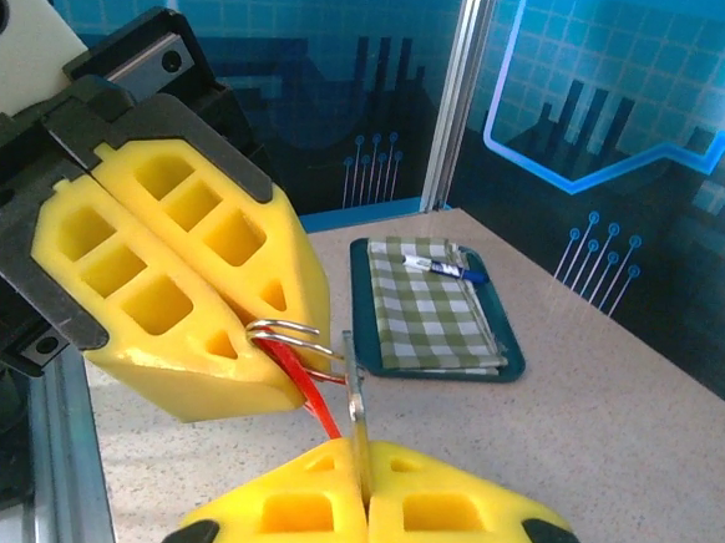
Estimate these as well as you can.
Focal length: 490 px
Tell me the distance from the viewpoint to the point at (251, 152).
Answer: approx. 16.2 cm
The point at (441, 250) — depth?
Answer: approx. 81.9 cm
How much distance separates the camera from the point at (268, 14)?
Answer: approx. 69.2 cm
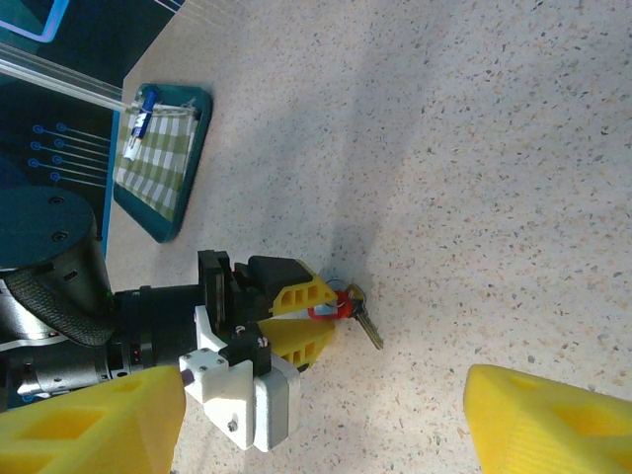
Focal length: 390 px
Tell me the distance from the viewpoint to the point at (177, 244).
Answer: approx. 53.2 cm
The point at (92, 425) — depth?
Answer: approx. 6.6 cm
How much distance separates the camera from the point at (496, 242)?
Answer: approx. 22.5 cm
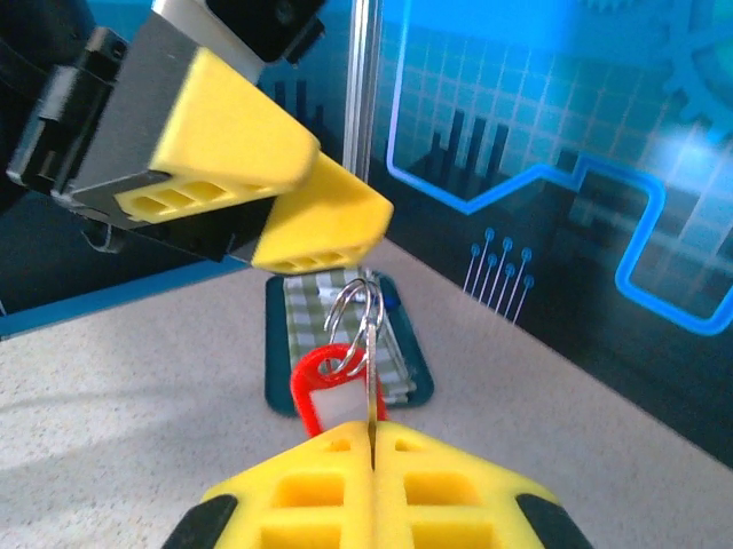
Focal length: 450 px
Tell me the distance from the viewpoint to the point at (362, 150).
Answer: approx. 91.0 cm
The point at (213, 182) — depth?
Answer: approx. 11.6 cm
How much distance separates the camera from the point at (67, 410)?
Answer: approx. 53.1 cm
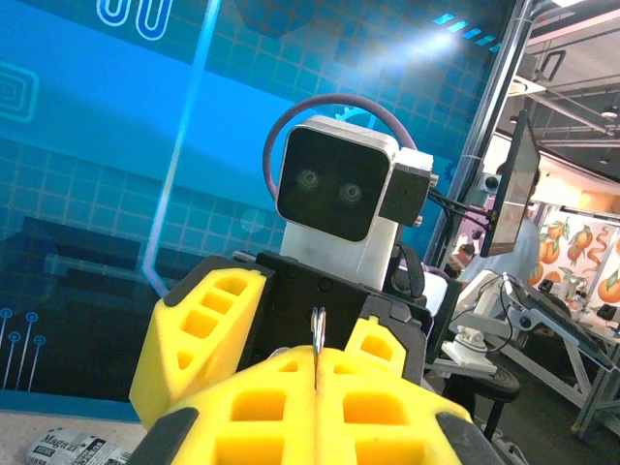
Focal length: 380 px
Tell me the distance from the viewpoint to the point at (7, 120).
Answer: approx. 54.7 cm
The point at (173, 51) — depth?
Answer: approx. 57.6 cm
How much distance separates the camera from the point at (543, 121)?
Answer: approx. 456.7 cm
